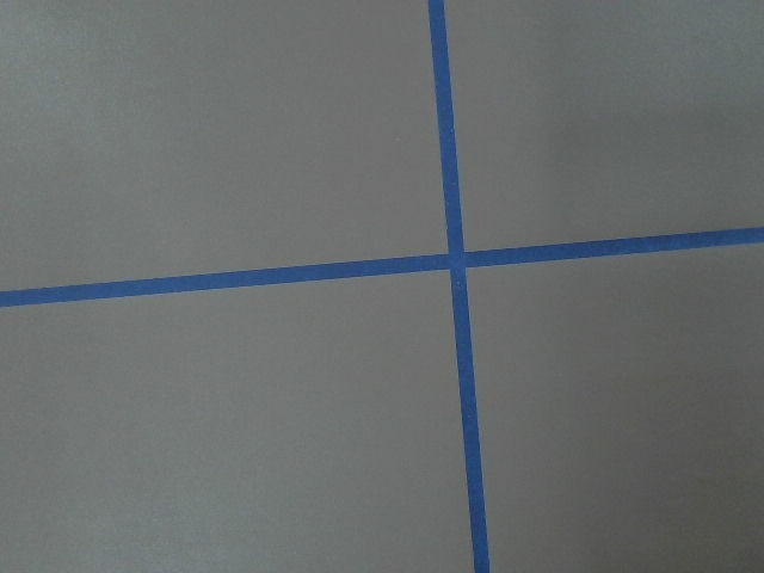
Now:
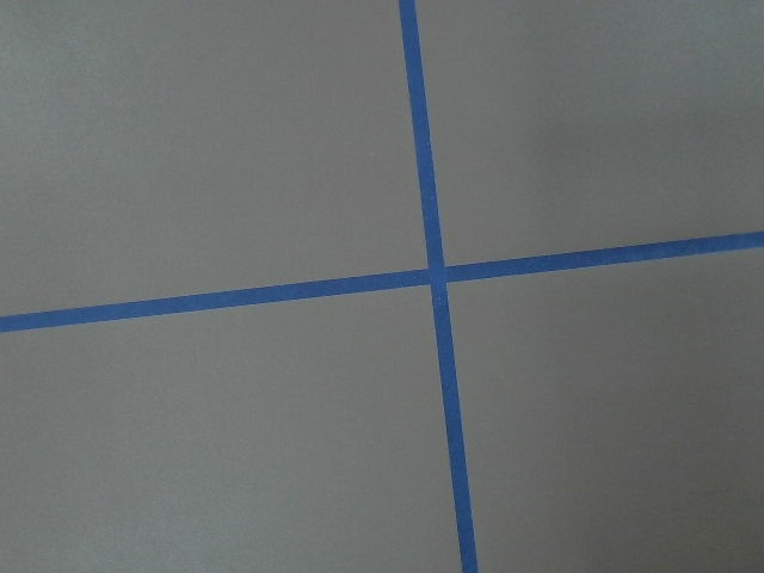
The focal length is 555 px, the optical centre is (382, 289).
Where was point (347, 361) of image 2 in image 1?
[366, 342]
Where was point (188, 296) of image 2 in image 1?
[211, 274]
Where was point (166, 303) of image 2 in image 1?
[190, 281]
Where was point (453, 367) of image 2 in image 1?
[469, 351]
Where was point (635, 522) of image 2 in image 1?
[644, 508]
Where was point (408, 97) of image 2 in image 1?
[434, 84]
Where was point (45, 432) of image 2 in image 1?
[67, 404]
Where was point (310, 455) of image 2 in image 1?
[327, 433]
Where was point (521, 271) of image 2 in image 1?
[539, 258]
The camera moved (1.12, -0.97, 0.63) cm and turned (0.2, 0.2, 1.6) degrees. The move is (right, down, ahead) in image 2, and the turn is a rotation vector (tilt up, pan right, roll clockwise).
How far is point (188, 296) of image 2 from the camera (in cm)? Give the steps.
Match in image 1: (211, 274)
Lens distortion: small
Without the rotation = (211, 274) rotated by (-0.2, -0.2, -1.6) degrees = (209, 281)
Parallax in x = 209 - 188 = 21 px
Pixels from centre = 209 - 382 = -173 px
Depth = (focal length * move right - pixels from centre * move ahead) / parallax = (555 * 1.12 - (-173) * 0.63) / 21 = (621.6 - (-108.99)) / 21 = 730.59 / 21 = 34.8 cm
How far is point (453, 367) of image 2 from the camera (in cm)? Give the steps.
Match in image 1: (469, 351)
Lens distortion: small
Without the rotation = (469, 351) rotated by (-0.2, -0.2, -1.6) degrees = (469, 351)
Parallax in x = 469 - 453 = 16 px
Pixels from centre = 469 - 382 = 87 px
Depth = (focal length * move right - pixels from centre * move ahead) / parallax = (555 * 1.12 - 87 * 0.63) / 16 = (621.6 - 54.81) / 16 = 566.79 / 16 = 35.4 cm
